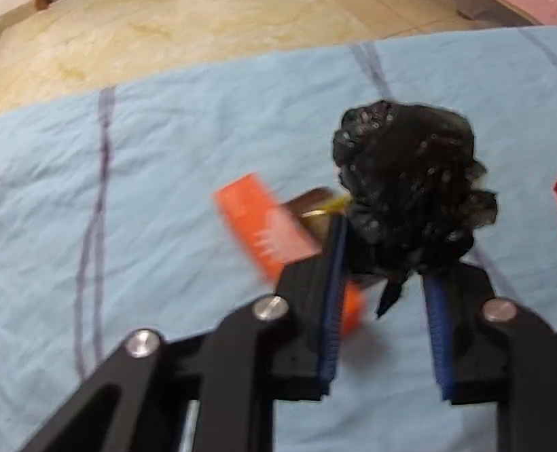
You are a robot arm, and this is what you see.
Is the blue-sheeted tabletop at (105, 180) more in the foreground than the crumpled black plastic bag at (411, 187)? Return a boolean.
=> False
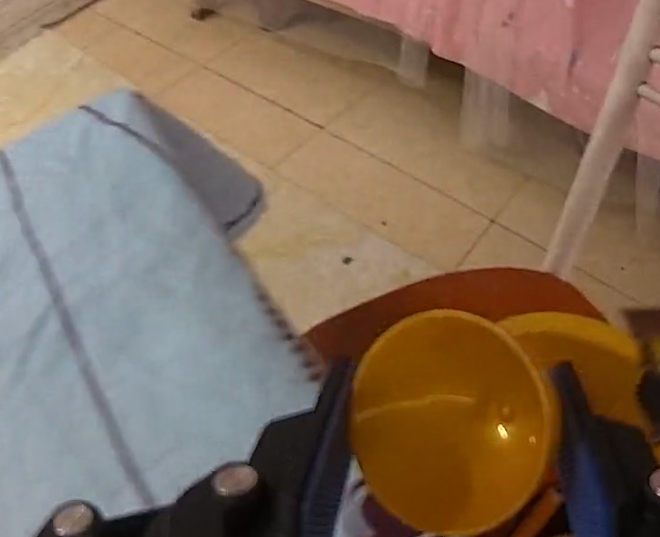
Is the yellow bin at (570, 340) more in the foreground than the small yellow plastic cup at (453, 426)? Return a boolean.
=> False
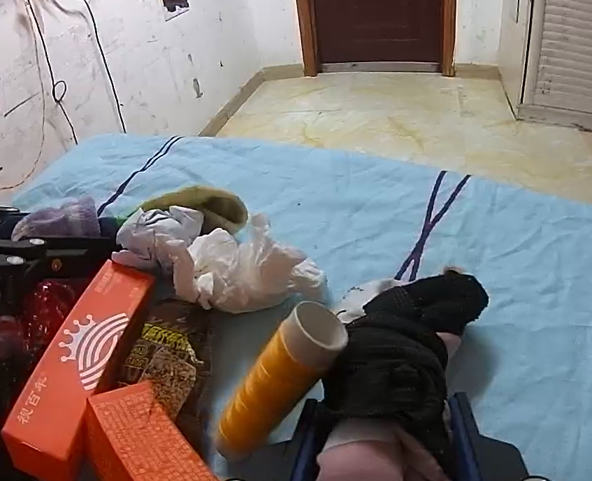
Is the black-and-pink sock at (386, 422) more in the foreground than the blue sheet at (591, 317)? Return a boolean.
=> True
